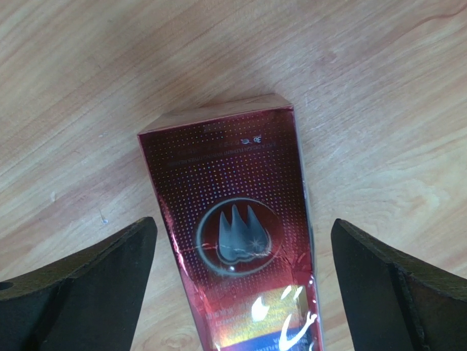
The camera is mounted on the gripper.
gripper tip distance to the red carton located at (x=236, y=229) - 21 mm.
